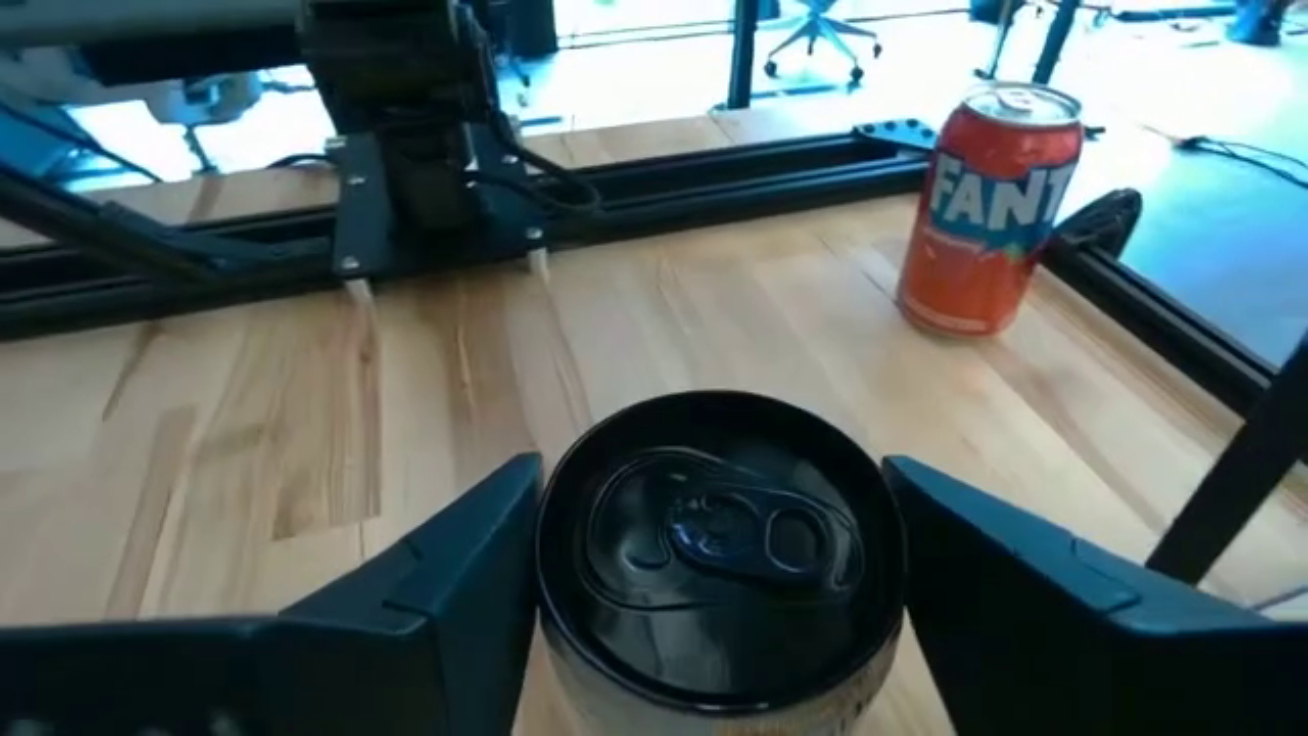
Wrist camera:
**Estimate the red can's real width, not how big it looks in the image. (Unit: cm) Digits only.**
6.0

